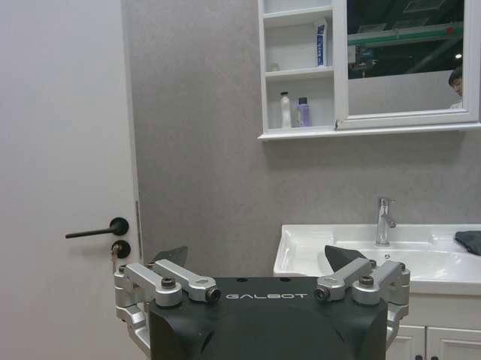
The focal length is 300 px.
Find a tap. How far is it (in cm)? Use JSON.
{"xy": [386, 223], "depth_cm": 108.8}
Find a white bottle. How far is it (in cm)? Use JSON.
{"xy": [284, 100], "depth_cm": 112.2}
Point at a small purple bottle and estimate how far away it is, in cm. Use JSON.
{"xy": [303, 108], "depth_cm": 111.6}
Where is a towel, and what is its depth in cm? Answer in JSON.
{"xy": [470, 239], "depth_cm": 102.6}
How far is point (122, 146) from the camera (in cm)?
75.0
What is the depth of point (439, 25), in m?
0.98
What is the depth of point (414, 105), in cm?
104.6
